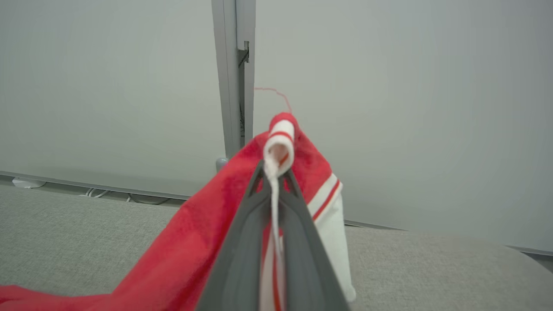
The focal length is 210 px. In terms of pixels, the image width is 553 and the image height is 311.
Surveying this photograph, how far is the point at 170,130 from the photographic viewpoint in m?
0.45

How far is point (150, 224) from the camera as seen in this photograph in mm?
253

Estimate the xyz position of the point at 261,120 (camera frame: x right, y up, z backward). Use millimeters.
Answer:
(-28, 64, -423)

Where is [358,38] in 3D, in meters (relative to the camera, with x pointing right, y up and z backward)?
(0.126, 0.175, -0.319)

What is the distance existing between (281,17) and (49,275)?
407mm

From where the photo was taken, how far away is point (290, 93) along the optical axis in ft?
1.26

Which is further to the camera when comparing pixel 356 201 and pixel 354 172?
pixel 356 201

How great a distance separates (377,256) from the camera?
245 millimetres

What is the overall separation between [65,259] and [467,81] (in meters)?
0.58

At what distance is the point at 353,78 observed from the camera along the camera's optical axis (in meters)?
0.36

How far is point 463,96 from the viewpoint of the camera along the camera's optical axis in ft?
1.16

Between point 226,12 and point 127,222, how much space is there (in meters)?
0.33

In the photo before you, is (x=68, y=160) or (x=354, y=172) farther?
(x=68, y=160)

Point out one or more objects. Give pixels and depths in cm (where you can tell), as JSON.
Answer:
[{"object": "garment", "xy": [194, 242]}, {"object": "metal post", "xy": [233, 87], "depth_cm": 39.4}]

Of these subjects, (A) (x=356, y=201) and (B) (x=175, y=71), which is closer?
(B) (x=175, y=71)

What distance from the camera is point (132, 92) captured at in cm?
40.9

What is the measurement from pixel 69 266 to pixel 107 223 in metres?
0.06

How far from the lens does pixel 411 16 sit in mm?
295
